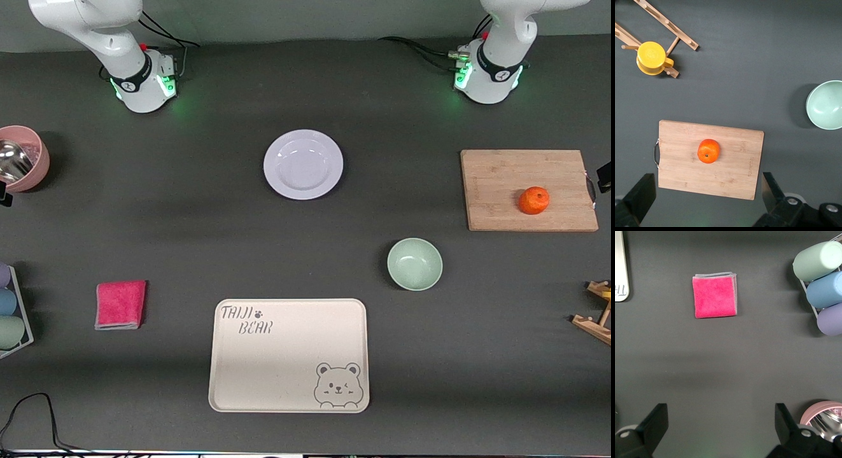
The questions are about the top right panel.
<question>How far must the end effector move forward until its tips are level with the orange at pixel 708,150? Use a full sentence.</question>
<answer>Looking down the gripper's axis, the fingertips are behind the orange at pixel 708,150 by 0.360 meters.</answer>
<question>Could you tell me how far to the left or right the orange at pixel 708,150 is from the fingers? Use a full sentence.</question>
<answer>The arm's lateral step to align the jaws with the orange at pixel 708,150 is 0.025 meters left.</answer>
